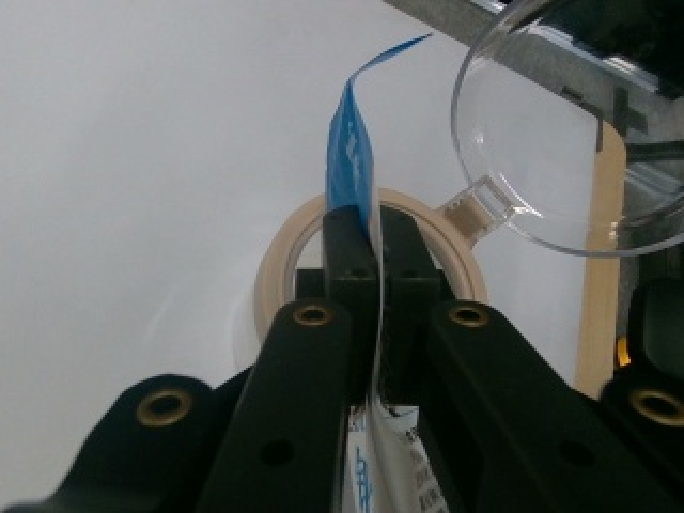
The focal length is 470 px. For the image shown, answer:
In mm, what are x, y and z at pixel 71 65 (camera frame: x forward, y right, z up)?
(245, -145, 103)

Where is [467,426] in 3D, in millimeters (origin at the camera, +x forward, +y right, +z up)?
(65, 17, -24)

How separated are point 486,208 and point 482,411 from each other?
112 millimetres

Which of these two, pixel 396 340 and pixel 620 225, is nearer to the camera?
pixel 396 340

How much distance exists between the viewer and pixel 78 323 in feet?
0.671

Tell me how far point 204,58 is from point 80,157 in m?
0.094

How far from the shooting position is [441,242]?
166 mm

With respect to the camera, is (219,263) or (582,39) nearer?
(582,39)

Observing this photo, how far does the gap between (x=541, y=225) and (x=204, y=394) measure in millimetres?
124

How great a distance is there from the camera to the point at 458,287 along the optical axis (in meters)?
0.165

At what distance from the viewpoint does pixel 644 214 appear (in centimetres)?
13.6

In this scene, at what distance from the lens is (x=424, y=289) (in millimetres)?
88

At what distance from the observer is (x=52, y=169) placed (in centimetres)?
22.3

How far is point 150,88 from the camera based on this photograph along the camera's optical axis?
0.834ft

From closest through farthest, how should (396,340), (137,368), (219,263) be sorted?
(396,340) < (137,368) < (219,263)

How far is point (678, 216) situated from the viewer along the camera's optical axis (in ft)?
0.418

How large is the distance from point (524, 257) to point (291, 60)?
0.193 m
